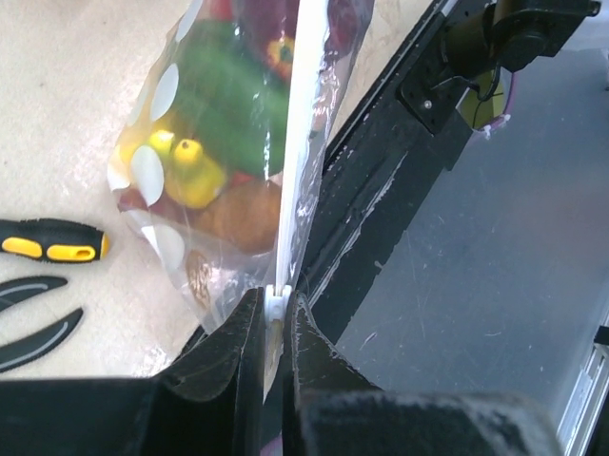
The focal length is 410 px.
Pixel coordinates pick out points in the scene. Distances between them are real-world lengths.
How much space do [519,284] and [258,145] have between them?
492 millimetres

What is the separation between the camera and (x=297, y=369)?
7.9 cm

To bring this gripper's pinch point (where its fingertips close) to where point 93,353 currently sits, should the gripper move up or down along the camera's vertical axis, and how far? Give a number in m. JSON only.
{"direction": "down", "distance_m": 0.070}

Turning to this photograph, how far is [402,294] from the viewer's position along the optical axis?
1.456ft

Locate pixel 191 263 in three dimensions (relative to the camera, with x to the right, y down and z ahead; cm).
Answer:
(-5.1, 1.6, 18.4)

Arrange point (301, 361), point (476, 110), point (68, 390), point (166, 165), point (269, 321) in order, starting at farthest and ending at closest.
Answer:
point (476, 110) > point (166, 165) > point (269, 321) > point (301, 361) > point (68, 390)

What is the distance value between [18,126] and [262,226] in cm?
23.4

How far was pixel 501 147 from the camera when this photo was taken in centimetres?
52.4

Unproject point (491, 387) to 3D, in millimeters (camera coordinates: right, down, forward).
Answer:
(233, 199, 511)

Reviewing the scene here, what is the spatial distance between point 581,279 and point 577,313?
0.051 m

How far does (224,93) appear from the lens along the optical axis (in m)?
0.173

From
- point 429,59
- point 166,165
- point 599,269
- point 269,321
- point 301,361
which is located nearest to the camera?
point 301,361

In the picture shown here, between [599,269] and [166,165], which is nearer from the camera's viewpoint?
[166,165]

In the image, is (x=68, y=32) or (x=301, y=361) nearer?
(x=301, y=361)

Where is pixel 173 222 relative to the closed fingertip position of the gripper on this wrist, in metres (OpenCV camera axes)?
(-0.050, -0.027, 0.037)

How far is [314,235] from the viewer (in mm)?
394

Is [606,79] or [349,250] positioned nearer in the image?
[349,250]

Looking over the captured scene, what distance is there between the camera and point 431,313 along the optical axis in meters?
0.463

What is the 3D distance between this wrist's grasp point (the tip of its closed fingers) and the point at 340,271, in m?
0.262

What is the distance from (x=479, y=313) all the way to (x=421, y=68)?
296 millimetres

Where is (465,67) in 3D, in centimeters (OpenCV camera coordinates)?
(17.7, -17.6, 45.1)

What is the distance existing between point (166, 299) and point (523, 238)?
0.456 metres

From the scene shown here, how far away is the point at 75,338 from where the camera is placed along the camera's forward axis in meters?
0.300

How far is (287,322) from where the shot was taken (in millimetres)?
110

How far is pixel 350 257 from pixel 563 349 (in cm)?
39.6

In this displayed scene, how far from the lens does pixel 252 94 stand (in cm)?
16.6

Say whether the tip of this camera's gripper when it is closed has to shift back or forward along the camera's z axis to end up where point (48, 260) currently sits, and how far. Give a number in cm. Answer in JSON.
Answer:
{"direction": "forward", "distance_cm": 12.9}
